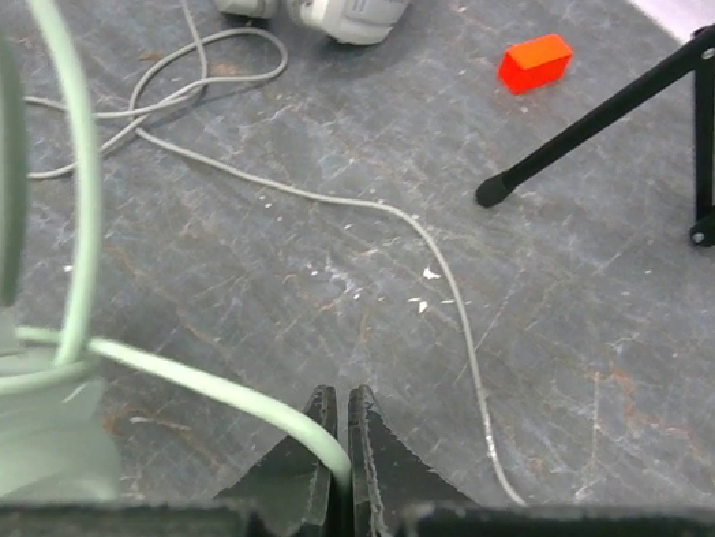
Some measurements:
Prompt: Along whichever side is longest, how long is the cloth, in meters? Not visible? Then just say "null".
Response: null

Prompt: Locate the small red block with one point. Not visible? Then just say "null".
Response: (535, 62)

